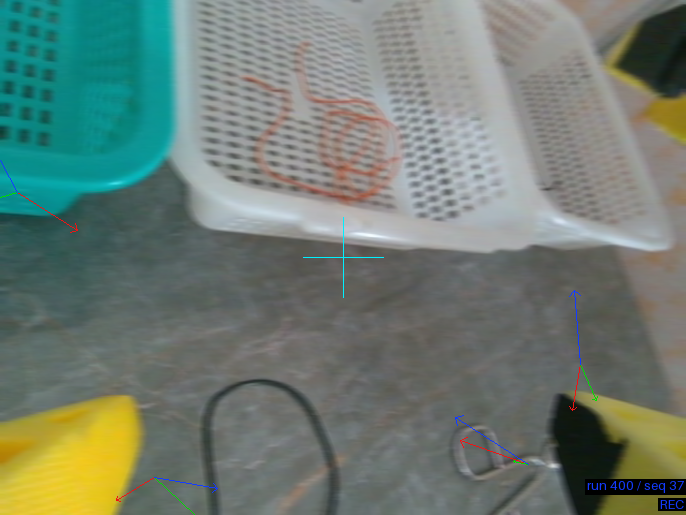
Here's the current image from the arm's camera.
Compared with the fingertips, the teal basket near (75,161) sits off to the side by 0.092 meters left.
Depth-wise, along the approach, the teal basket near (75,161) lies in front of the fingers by 0.072 meters.
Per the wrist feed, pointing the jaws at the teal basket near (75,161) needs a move up.
